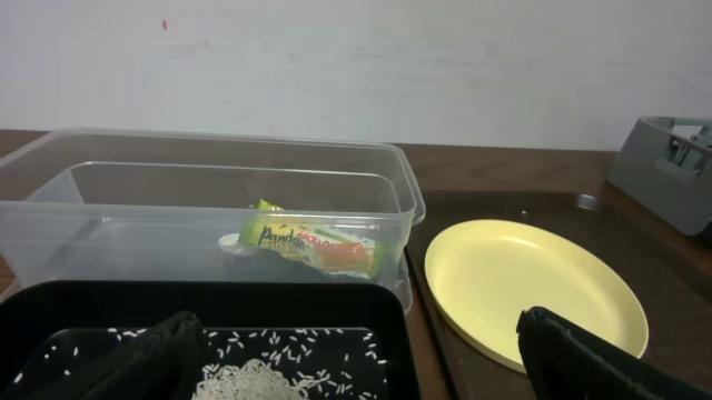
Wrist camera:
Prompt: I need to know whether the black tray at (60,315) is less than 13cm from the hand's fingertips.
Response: Nope

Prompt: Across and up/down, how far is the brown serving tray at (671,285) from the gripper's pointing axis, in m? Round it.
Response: The in-plane displacement from the gripper axis to the brown serving tray at (671,285) amounts to 0.32m to the right and 0.16m down.

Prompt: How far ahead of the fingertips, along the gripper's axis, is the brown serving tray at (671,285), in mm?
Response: Around 216mm forward.

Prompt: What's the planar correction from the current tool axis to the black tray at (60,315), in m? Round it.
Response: In the end effector's frame, pointing the fingers straight at the black tray at (60,315) calls for a shift of 0.21m to the left and 0.12m down.

